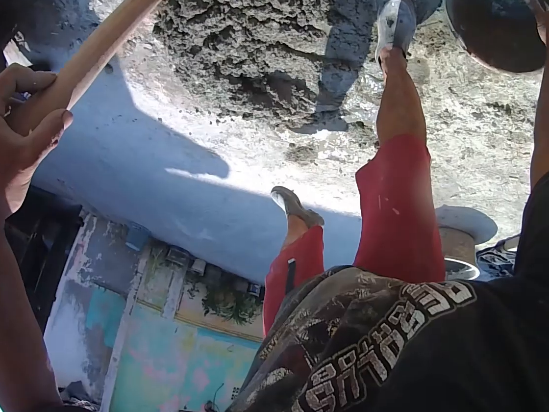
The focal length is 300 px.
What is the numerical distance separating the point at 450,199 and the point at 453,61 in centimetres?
92.7

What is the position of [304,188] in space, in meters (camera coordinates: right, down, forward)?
(0.174, -0.103, 1.759)

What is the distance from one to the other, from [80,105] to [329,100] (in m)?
1.575

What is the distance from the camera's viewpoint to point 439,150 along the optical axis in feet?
3.762

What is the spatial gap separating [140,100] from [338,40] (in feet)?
3.536

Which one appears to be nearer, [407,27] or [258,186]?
[407,27]

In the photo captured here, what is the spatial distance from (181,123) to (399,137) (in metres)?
1.194

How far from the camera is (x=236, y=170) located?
5.896 feet

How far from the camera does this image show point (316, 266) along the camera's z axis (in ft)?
2.488

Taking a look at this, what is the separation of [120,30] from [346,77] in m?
0.845

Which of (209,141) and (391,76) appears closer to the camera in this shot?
(391,76)

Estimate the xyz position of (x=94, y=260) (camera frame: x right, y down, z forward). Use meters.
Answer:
(-3.114, 1.023, 4.524)

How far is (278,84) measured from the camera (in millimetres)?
1043

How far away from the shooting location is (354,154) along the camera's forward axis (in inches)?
53.66

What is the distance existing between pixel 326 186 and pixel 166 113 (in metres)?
0.959

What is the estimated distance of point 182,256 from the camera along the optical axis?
4.480 m

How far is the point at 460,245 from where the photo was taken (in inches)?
61.48

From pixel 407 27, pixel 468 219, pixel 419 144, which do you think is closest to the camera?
pixel 419 144

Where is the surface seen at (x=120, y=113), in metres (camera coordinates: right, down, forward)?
(-0.930, -0.524, 1.575)

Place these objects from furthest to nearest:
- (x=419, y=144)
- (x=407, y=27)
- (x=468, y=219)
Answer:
(x=468, y=219) → (x=407, y=27) → (x=419, y=144)

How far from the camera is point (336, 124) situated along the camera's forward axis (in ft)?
3.964

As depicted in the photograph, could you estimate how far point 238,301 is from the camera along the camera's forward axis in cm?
458.5
